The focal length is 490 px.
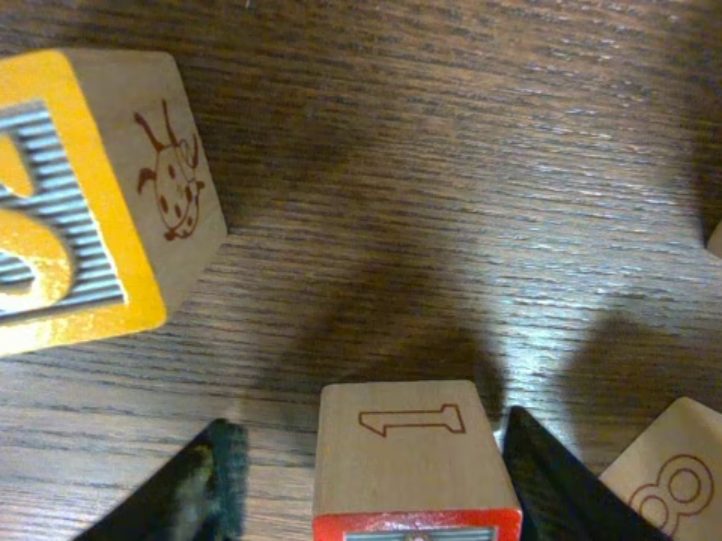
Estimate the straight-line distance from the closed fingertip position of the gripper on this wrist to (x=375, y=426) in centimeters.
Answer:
1.4

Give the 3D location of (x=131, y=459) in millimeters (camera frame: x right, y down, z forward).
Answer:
(-49, 40, 103)

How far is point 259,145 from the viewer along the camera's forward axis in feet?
0.254

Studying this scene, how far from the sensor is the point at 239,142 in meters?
0.077

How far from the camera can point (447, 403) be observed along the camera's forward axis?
89mm

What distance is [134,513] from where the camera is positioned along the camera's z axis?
0.061 m

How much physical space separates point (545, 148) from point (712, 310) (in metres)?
0.047

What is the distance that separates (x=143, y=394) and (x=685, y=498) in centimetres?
10.4

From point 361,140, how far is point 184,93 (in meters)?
0.028

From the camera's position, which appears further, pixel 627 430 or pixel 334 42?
pixel 627 430

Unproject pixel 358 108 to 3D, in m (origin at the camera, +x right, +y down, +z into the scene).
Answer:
(0.000, -0.025, 0.076)

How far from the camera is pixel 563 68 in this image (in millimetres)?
74

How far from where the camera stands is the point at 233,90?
0.244ft

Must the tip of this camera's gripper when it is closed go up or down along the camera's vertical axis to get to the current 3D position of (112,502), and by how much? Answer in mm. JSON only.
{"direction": "down", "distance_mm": 19}

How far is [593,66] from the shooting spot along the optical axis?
74 millimetres

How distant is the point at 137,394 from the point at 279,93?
6.5 cm

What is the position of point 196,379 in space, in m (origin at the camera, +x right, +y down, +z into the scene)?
(-0.032, 0.021, 0.095)

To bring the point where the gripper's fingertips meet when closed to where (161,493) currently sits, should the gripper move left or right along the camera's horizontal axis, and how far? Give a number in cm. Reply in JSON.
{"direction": "left", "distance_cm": 2.5}

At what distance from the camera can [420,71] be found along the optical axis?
0.241 ft

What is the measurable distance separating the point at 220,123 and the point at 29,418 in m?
0.074

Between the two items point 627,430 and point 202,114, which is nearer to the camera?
point 202,114

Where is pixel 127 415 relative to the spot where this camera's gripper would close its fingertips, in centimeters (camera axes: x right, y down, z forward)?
(-4.6, -0.4, 0.4)

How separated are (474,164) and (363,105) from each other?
0.020 metres

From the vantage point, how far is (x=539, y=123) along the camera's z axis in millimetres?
77
